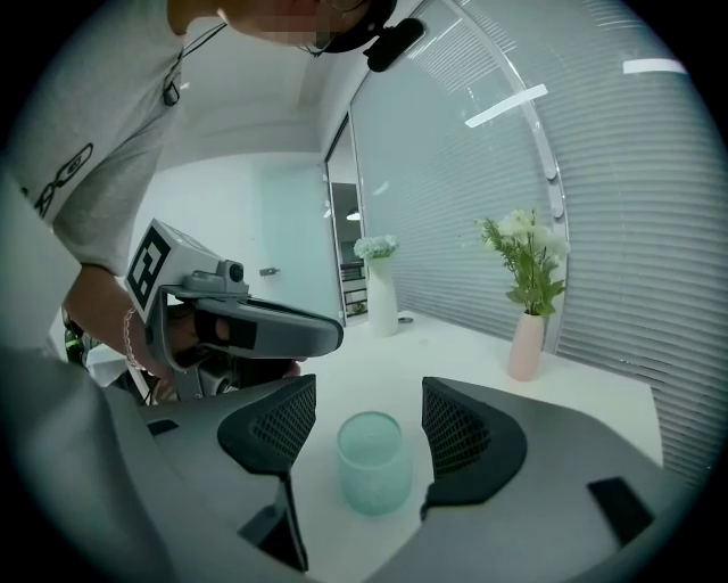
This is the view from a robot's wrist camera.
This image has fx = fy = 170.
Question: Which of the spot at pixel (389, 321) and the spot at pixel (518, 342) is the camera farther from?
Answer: The spot at pixel (389, 321)

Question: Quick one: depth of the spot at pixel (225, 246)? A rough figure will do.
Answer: About 154 centimeters

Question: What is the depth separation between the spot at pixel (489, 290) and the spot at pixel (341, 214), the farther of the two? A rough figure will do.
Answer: About 152 centimeters

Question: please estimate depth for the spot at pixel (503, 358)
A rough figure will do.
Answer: About 30 centimeters

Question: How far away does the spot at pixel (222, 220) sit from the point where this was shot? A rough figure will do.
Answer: About 149 centimeters

